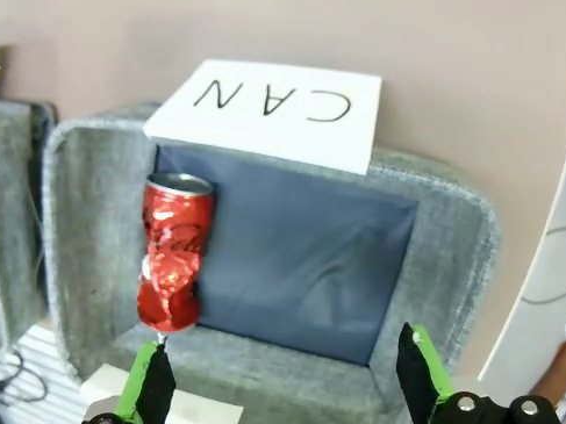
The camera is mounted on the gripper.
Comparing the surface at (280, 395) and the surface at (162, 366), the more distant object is the surface at (280, 395).
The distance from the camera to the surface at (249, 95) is 10 inches.
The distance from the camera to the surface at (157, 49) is 13 inches.
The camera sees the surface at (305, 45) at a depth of 12 inches.
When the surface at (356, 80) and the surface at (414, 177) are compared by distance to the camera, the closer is the surface at (414, 177).
